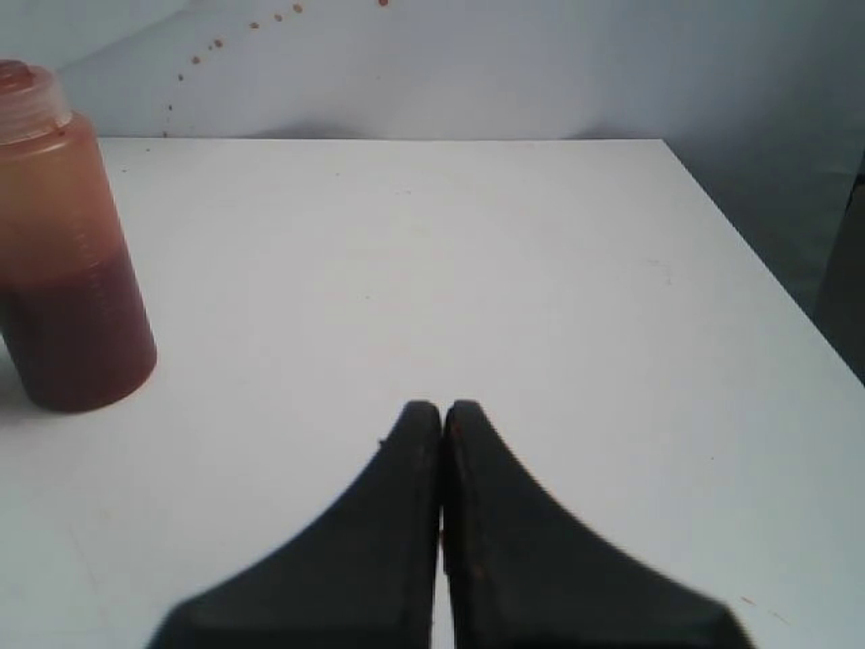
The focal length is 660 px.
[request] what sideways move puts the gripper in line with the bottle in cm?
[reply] Just about 18.2cm left.
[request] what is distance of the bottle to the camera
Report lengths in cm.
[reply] I'd estimate 34.4cm.
